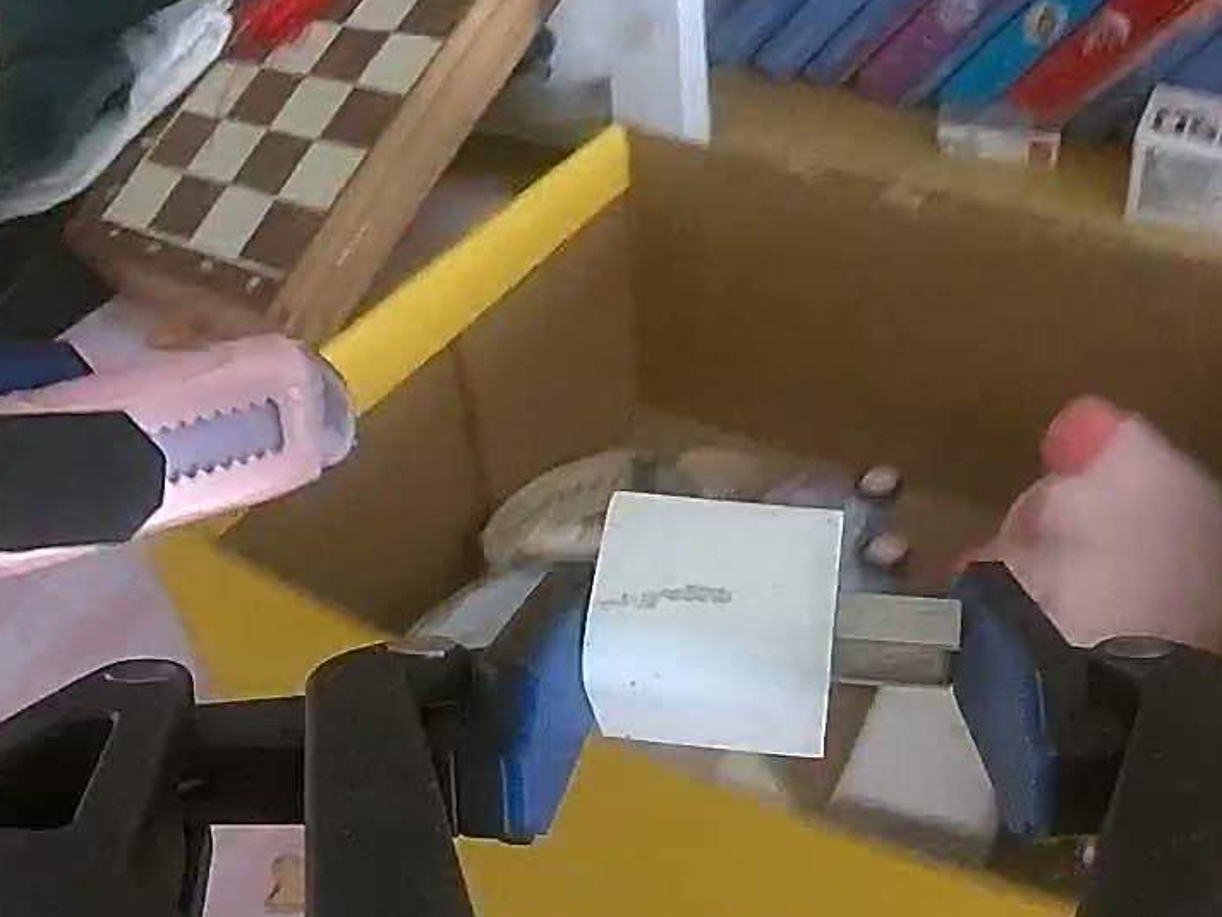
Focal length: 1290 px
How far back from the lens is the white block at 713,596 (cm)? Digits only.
13.0
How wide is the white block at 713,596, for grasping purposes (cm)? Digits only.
2.6
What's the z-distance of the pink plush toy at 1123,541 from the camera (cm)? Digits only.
30.9
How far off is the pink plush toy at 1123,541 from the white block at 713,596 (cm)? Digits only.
20.5
